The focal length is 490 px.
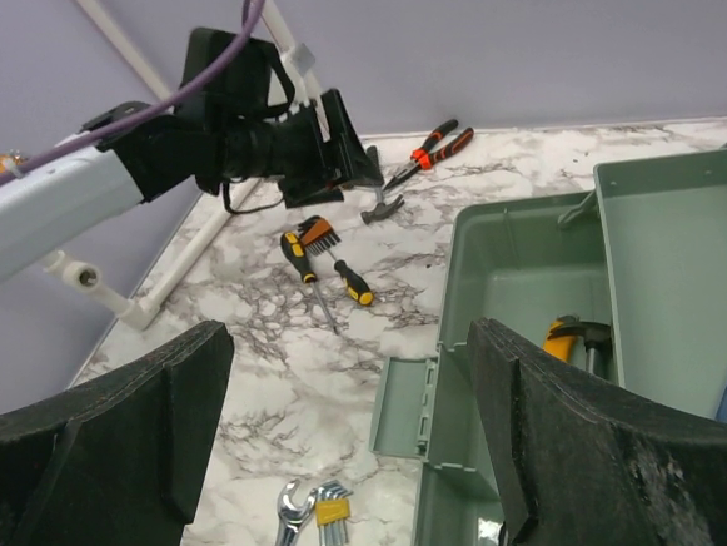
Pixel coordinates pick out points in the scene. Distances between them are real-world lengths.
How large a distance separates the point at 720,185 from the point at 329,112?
1.167ft

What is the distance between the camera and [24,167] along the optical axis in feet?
1.153

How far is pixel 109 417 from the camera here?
81 mm

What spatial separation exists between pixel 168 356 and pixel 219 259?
722 millimetres

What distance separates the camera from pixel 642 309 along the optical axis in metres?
0.355

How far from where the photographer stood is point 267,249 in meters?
0.771

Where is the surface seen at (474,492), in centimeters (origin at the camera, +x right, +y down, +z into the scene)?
(9.6, 18.9, 42.3)

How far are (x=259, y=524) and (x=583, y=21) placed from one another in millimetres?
671

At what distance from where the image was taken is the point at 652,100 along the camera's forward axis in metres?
0.613

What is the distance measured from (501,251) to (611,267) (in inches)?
7.72

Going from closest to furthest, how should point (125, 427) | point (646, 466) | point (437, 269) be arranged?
1. point (646, 466)
2. point (125, 427)
3. point (437, 269)

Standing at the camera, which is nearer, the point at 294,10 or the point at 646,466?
the point at 646,466

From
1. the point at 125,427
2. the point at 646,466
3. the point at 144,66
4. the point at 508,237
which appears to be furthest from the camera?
the point at 144,66

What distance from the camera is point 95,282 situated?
0.670m

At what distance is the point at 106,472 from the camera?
0.080 metres

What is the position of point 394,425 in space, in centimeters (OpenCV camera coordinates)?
(2.7, 12.9, 42.0)

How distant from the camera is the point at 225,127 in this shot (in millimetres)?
418

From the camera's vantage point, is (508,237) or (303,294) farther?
(303,294)

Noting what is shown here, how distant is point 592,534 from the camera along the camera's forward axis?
71 mm

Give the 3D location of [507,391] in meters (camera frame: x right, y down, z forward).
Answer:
(0.032, 0.026, 0.110)

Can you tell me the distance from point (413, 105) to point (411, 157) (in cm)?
8.0

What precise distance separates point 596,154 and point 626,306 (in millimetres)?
343

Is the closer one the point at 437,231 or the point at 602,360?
the point at 602,360
